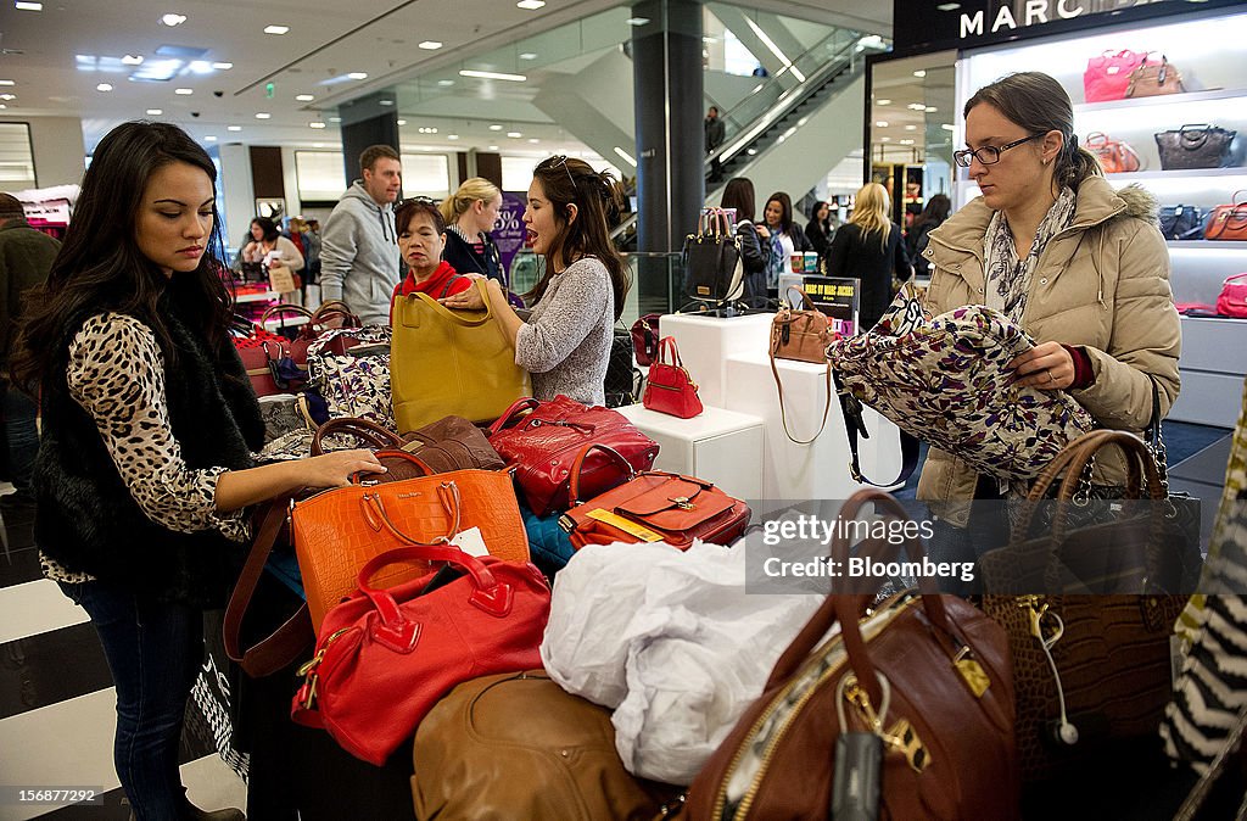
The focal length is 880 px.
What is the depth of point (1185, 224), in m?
5.680
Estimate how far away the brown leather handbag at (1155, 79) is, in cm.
544.5
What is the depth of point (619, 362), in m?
3.752
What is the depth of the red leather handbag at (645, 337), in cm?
464.8
